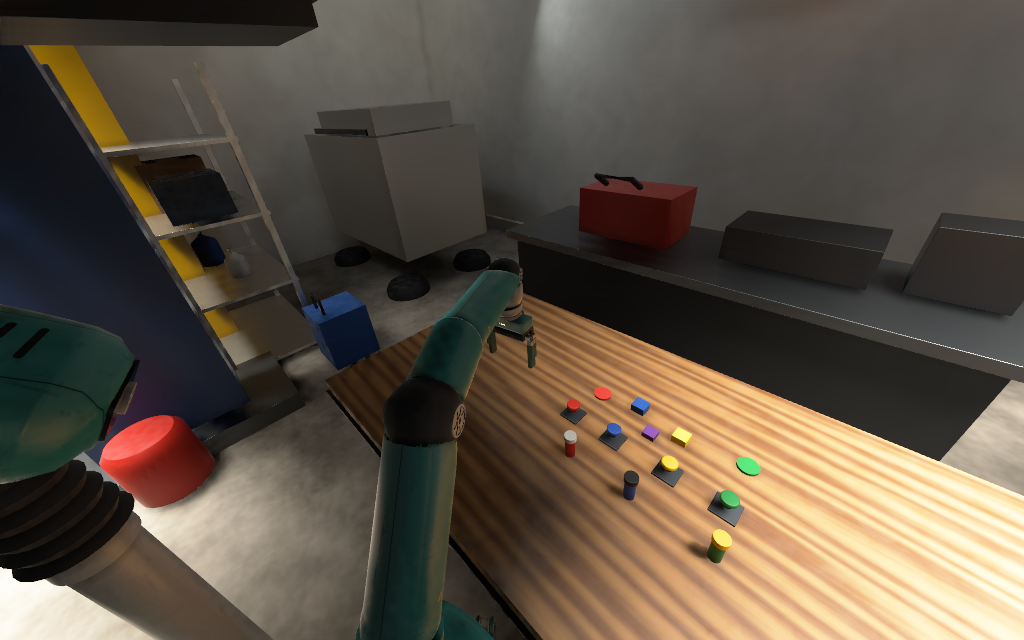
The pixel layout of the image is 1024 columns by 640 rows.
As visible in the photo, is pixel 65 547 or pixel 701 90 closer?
pixel 65 547

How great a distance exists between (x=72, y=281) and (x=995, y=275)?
3634 mm

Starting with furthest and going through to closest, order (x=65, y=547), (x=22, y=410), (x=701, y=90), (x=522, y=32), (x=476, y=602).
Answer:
(x=522, y=32) > (x=701, y=90) > (x=476, y=602) > (x=65, y=547) > (x=22, y=410)

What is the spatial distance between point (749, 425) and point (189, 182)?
10.405 ft

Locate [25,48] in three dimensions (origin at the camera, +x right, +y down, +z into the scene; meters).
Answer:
(-1.847, -1.031, 1.374)

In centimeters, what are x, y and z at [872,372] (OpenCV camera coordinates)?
(135.2, 19.7, 135.7)

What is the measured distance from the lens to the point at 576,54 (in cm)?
344.8

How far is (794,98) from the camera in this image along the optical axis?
250.2cm

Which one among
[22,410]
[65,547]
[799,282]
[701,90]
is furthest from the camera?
[701,90]

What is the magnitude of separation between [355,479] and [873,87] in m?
3.834

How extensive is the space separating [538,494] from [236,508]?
1819mm

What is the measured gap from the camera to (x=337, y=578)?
1535 mm

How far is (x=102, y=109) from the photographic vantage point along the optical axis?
2.264 metres

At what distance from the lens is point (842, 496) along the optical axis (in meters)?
0.848

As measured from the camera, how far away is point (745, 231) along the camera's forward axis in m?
1.638

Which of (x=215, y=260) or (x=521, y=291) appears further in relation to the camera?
(x=215, y=260)

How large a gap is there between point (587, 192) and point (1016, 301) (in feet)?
5.463

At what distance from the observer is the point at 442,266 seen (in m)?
4.262

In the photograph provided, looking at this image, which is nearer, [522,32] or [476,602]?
[476,602]

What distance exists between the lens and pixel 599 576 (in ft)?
2.453

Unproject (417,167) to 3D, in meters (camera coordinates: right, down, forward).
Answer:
(-0.824, -1.330, 3.155)

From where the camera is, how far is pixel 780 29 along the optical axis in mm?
2409

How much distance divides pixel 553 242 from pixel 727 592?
5.843 ft
